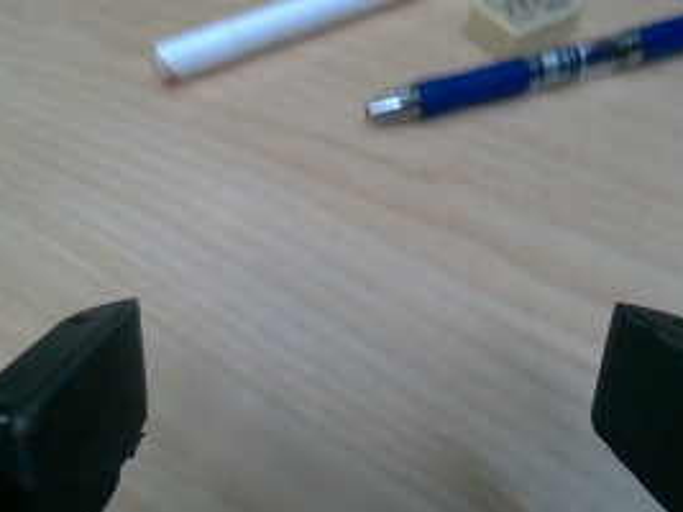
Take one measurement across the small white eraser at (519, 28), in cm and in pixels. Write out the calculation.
True span ≈ 3.7 cm
Edge pixels: (466, 28), (574, 28)
Apparent span = 574 - 466 = 108 px
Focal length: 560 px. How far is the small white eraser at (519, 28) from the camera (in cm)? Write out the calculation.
Distance from the camera = focal length · true span / apparent span = 560 · 3.7 / 108 = 19.2 cm
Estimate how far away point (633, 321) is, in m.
0.084
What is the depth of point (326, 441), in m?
0.123
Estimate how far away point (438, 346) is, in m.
0.135
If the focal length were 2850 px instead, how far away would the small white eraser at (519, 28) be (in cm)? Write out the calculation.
Distance from the camera = focal length · true span / apparent span = 2850 · 3.7 / 108 = 97.6 cm
